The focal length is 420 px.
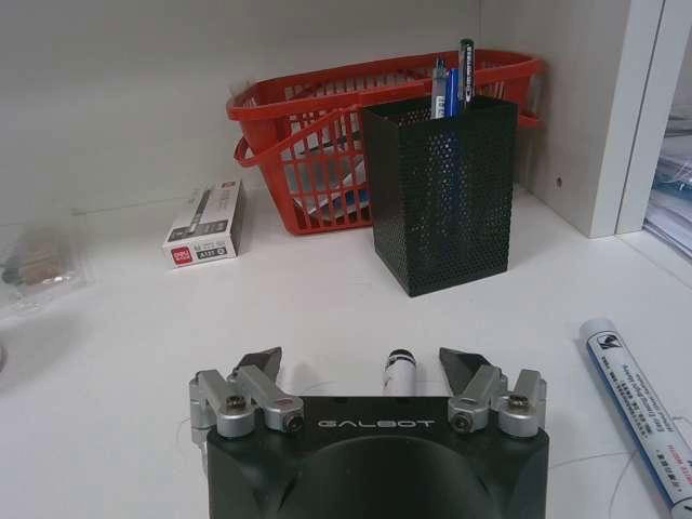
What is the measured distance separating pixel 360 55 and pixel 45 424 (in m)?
0.422

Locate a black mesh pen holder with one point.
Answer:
[443, 195]

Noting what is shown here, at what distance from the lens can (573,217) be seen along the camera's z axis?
0.323 m

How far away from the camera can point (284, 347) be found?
9.80 inches

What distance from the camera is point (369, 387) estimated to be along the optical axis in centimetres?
21.4

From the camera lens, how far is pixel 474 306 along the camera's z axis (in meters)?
0.258

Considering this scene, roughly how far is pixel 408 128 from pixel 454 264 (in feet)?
0.309

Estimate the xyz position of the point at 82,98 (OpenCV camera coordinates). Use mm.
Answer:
(-280, -177, 455)

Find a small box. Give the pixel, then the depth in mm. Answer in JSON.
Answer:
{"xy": [203, 222], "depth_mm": 377}

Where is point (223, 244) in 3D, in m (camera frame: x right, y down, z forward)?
(-0.098, -0.015, 0.353)

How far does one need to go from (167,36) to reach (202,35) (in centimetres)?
3.6

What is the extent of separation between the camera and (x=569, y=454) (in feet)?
0.553

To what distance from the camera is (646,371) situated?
0.198 meters

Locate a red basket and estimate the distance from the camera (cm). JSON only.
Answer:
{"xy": [325, 130], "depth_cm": 31.6}

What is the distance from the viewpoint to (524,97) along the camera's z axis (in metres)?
0.323

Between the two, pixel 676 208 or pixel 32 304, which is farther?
pixel 32 304

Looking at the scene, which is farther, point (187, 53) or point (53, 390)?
point (187, 53)

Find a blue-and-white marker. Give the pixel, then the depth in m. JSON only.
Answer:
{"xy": [638, 406], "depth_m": 0.168}

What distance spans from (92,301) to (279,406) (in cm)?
27.3

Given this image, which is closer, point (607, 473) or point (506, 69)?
point (607, 473)

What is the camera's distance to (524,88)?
1.035 feet
